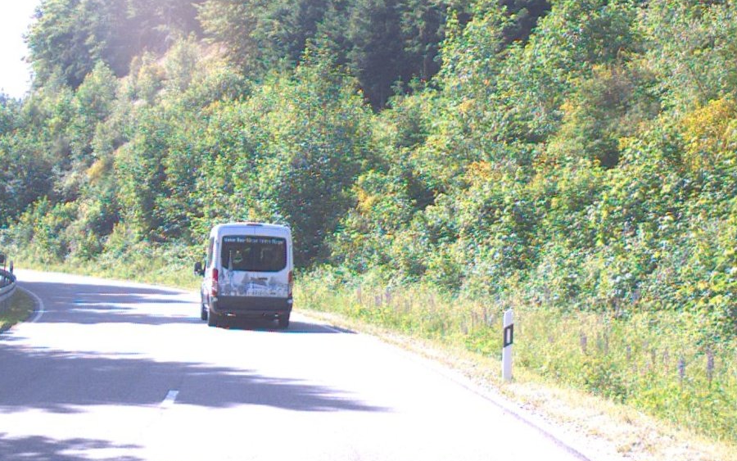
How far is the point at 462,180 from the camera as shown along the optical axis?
49.5 meters

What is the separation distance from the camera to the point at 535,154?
42799mm

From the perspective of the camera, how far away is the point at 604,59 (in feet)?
136

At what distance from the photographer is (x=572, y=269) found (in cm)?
2943

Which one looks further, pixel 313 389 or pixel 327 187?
pixel 327 187

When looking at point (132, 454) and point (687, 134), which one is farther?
point (687, 134)

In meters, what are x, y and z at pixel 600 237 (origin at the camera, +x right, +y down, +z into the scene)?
(4.94, 0.15, 28.05)

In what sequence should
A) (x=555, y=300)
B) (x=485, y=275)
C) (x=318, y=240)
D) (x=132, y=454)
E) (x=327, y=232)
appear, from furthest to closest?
(x=318, y=240)
(x=327, y=232)
(x=485, y=275)
(x=555, y=300)
(x=132, y=454)

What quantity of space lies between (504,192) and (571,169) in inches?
154

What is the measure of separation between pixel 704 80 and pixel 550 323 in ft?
32.1

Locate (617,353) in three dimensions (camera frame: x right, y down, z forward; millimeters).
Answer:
(3712, 1743, 19605)

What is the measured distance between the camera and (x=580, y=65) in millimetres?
43393

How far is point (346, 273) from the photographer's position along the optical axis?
5217 centimetres

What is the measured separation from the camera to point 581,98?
38.2 meters

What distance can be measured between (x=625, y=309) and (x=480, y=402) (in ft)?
33.3

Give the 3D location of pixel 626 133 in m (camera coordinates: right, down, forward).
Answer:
(7.16, -2.57, 36.76)

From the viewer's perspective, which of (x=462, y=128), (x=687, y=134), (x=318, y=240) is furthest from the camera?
(x=318, y=240)

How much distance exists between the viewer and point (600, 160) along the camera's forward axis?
117 feet

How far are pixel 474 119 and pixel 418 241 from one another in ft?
15.2

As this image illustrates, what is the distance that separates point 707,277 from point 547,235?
12.9 m

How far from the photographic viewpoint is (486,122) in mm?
43494

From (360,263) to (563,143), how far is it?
52.7ft
